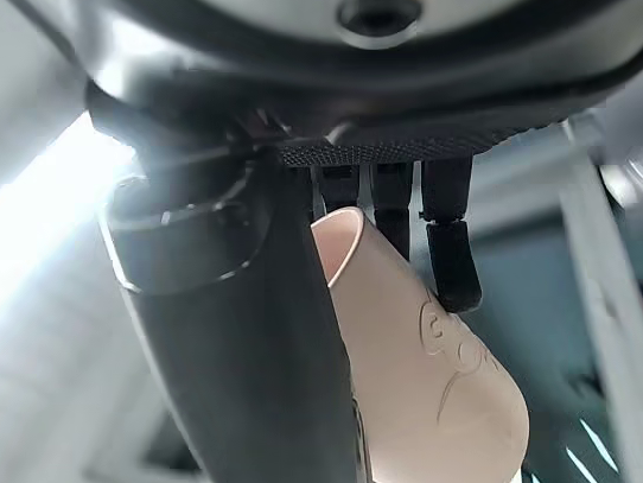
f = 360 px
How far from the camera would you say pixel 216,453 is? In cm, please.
7.1 cm.
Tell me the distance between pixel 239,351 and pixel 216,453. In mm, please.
24 mm.
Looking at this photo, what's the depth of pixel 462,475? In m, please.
0.131 m.
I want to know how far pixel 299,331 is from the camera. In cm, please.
7.0 cm.
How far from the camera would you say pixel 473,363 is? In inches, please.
5.2 in.
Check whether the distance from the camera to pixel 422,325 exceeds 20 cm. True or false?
False.
